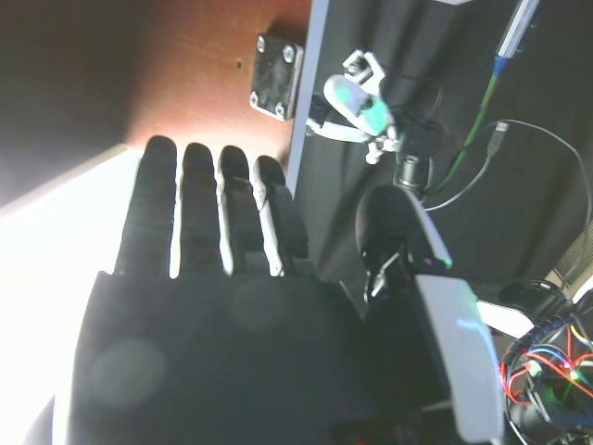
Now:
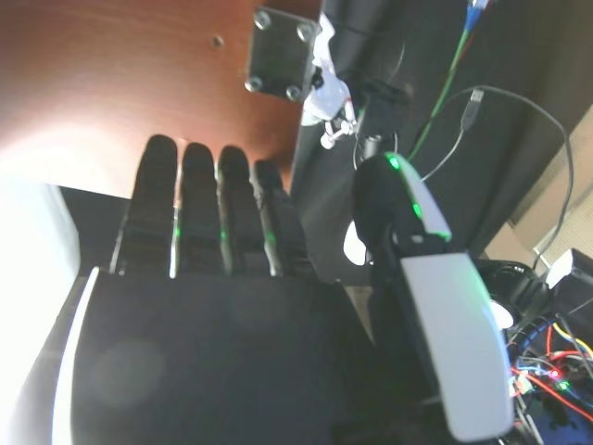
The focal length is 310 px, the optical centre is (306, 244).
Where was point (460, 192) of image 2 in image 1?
[501, 233]
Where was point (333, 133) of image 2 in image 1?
[376, 151]
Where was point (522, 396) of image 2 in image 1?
[531, 377]
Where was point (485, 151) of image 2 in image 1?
[529, 195]
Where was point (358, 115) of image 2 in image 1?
[398, 137]
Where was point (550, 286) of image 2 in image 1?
[574, 302]
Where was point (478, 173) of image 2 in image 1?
[521, 217]
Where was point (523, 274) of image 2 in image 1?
[550, 291]
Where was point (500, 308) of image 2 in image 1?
[523, 316]
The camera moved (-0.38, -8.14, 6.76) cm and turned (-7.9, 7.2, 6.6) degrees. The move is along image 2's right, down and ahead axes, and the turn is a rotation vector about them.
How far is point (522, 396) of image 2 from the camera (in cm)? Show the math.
In image 1: (531, 377)
Lens distortion: too large to triangulate
Estimated depth ≈ 29.8 cm
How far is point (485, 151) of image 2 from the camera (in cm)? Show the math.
In image 1: (529, 195)
Lens distortion: small
Corrected for the turn = (529, 195) rotated by (7.9, -7.2, -6.6) degrees = (472, 133)
Disparity in y = 133 - 151 = -18 px
Pixels from centre = 133 - 244 = -111 px
Depth = (focal length · move down - pixels from centre · move ahead) / disparity = (310 · (-8.14) - (-111) · 6.76) / (-18) = (-2523.4 - (-750.36)) / (-18) = -1773.04 / (-18) = 98.5 cm
